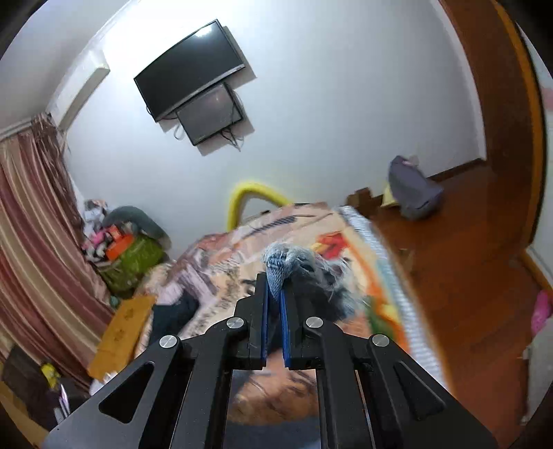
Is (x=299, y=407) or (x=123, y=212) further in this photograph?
(x=123, y=212)

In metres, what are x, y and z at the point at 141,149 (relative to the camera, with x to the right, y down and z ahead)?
(-1.007, -0.622, 1.375)

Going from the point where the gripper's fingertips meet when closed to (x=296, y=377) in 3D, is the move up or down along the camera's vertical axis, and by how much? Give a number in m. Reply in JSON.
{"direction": "down", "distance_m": 0.243}

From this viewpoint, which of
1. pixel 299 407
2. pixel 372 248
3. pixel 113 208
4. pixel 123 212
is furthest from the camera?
pixel 113 208

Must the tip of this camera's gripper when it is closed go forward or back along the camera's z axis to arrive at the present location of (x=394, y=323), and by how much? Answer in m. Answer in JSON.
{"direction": "forward", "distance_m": 0.191}

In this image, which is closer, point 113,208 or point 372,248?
point 372,248

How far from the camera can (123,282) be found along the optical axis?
5.014 ft

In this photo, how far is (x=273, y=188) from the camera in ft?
5.021

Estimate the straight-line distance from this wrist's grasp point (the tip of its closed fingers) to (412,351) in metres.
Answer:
0.450

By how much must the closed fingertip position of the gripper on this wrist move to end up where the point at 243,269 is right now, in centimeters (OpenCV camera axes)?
(-9.0, 9.7, 56.7)

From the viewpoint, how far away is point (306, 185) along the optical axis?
4.947ft

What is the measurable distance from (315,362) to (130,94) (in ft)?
6.107

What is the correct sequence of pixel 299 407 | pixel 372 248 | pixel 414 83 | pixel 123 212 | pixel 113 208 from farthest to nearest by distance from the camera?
pixel 113 208 → pixel 123 212 → pixel 414 83 → pixel 372 248 → pixel 299 407

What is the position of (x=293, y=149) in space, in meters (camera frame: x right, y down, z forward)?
(0.154, -0.534, 1.374)

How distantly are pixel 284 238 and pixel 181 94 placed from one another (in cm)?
117.7

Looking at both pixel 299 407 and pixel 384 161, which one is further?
pixel 384 161

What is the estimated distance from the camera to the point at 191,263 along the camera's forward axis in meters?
0.840

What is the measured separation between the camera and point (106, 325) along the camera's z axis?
1.310 m

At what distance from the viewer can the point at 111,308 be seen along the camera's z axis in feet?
4.683

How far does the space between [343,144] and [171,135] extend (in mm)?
1222

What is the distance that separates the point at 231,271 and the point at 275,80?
117.1 centimetres

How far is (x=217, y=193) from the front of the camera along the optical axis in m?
1.566

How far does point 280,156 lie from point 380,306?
1241mm

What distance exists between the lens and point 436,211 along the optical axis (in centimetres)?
117.1

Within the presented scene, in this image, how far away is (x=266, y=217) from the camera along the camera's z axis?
0.822m

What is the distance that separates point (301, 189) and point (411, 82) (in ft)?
3.950

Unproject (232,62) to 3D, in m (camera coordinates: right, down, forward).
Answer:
(-0.234, -1.014, 1.001)
